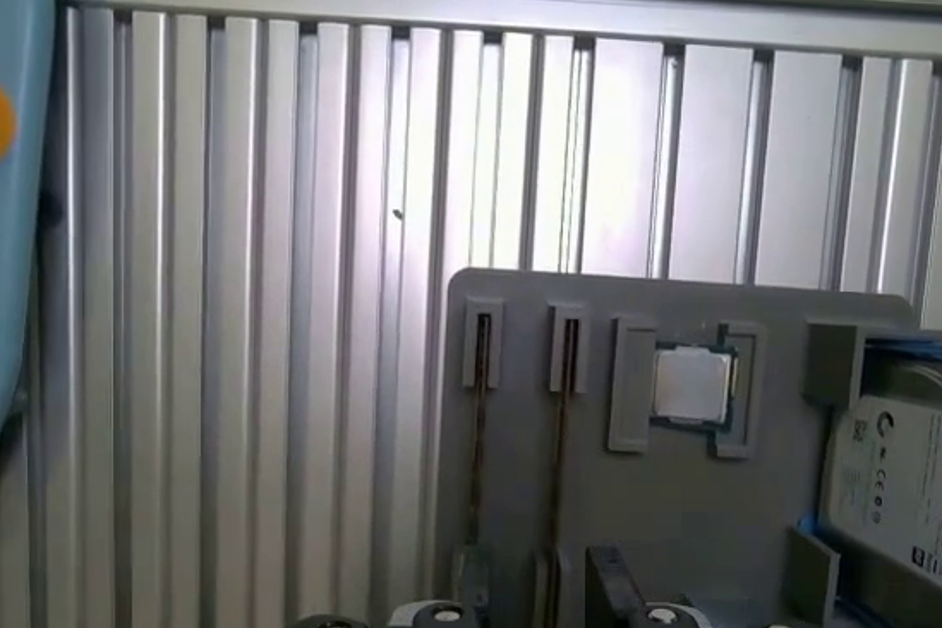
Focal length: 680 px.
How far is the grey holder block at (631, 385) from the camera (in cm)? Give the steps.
Physical size: about 5.9 cm
Endpoints: (627, 452), (636, 315)
Size in pixels = sqrt((636 - 627)^2 + (452 - 315)^2) = 137 px
Depth = focal length * physical size / size in pixels = 680 * 5.9 / 137 = 29.3 cm
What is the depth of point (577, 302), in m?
0.294
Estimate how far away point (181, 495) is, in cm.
31.3
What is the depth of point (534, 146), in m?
0.296
